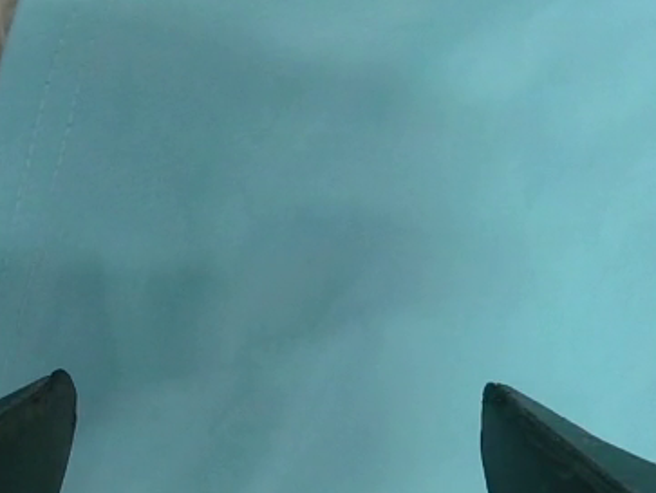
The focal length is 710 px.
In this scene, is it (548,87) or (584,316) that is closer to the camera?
(548,87)

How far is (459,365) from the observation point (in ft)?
0.770

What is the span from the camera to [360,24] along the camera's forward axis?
0.626 feet

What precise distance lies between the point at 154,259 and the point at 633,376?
20.1cm

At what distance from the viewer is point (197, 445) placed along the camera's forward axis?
0.638 ft

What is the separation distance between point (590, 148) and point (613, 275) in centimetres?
5.0

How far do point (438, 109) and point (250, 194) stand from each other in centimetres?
6.2

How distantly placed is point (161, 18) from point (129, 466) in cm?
11.5

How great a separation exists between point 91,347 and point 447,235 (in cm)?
11.0

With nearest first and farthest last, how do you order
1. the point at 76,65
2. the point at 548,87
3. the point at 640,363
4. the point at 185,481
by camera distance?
the point at 76,65 < the point at 185,481 < the point at 548,87 < the point at 640,363

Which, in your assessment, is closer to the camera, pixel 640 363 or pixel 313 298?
pixel 313 298

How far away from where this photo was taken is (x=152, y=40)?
16.7 cm

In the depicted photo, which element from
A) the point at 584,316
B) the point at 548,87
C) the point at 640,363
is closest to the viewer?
the point at 548,87

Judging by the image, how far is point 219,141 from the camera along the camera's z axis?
0.179 m

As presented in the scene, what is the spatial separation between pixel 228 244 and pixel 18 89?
6.2 centimetres

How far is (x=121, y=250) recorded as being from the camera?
0.567 feet

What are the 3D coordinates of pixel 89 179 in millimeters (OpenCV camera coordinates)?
(-56, -16, 166)

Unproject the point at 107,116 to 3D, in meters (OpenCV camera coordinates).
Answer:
(-0.051, -0.030, 0.165)

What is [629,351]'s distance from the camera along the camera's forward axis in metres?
0.275

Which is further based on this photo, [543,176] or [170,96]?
[543,176]

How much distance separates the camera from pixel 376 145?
201 millimetres

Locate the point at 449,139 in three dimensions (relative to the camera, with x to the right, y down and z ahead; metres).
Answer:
(0.035, -0.031, 0.212)

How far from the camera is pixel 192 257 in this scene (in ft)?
0.598
